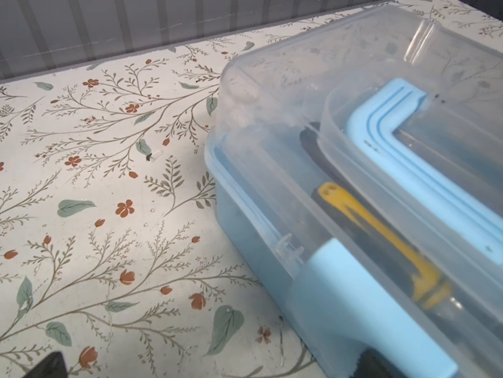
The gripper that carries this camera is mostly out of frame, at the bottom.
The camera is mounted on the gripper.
**Question:** How far in front of the tool tip does the tool kit box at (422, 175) sit along the approach axis, ignoring sideways offset in cm? Number only.
**Answer:** 4.1

**Question:** Q: in the gripper's own frame, how should the end effector translate to align with the tool kit box in cm? Number only. Positive means right and up.
**Answer:** (8.1, 4.5)

